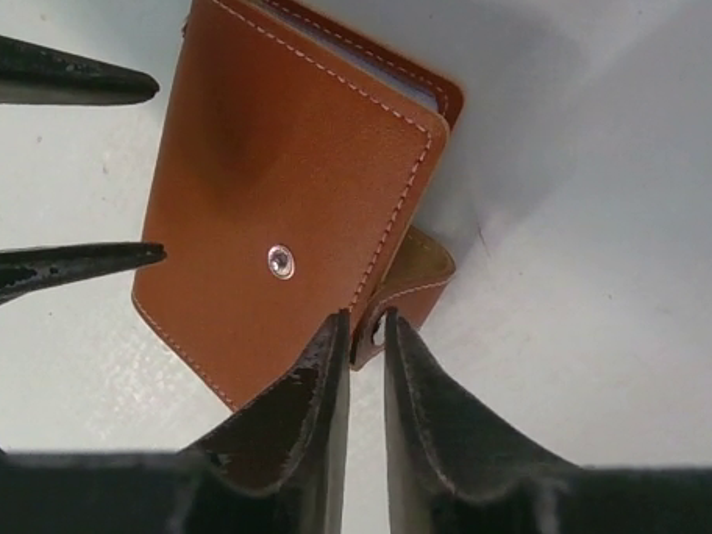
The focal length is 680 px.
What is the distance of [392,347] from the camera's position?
12.0 centimetres

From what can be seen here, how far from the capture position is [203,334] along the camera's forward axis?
19.3 centimetres

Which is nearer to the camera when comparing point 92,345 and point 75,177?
point 75,177

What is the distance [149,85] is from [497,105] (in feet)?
0.268

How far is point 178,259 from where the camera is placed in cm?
19.0

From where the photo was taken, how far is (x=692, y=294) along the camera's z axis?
0.535 ft

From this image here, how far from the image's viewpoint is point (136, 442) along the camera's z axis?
27.6 cm

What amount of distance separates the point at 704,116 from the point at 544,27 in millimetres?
41

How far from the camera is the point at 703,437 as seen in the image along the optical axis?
0.588 feet

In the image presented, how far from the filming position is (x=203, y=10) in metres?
0.159

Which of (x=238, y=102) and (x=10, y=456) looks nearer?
(x=10, y=456)

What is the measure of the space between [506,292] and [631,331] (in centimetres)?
3.4

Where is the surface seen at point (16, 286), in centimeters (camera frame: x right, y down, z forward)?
(-6.5, 0.4, 13.1)

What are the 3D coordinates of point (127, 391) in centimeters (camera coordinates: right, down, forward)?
(-8.8, 4.8, 26.4)

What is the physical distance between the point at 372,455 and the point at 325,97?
13.1 centimetres

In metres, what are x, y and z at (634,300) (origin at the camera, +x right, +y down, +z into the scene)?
(0.071, 0.008, 0.169)

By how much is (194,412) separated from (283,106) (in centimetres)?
14.2

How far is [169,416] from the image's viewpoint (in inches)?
10.26

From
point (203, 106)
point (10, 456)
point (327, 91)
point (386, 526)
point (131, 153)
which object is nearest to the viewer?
point (10, 456)

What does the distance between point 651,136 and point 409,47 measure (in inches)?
2.38

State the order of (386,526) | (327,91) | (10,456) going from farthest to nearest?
1. (386,526)
2. (327,91)
3. (10,456)

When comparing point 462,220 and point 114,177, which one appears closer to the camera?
point 462,220

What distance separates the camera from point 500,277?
181mm
